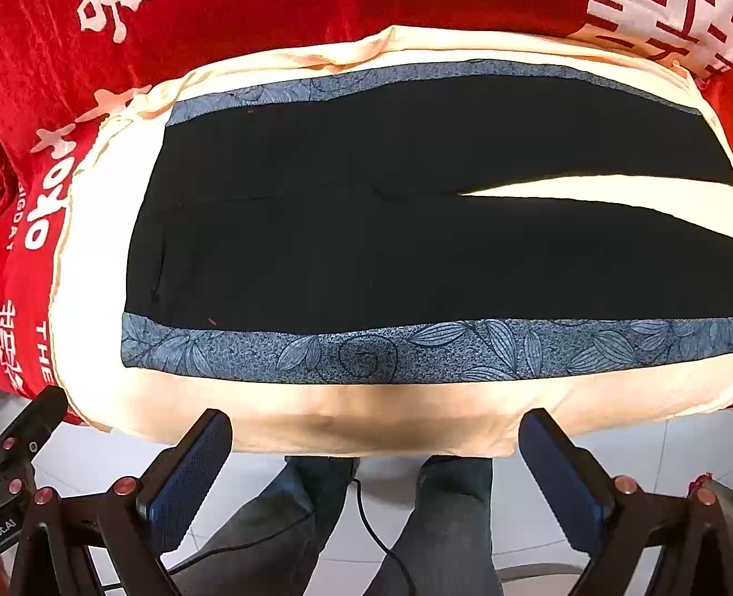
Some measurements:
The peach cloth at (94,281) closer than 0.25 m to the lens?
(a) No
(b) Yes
(a)
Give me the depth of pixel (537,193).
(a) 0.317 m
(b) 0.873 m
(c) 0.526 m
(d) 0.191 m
(a)
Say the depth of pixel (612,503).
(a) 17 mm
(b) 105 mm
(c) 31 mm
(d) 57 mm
(d)
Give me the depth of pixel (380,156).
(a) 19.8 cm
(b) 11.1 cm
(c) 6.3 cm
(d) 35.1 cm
(d)
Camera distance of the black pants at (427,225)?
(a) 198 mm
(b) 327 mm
(b)
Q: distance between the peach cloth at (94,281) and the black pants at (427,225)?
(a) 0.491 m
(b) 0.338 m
(a)
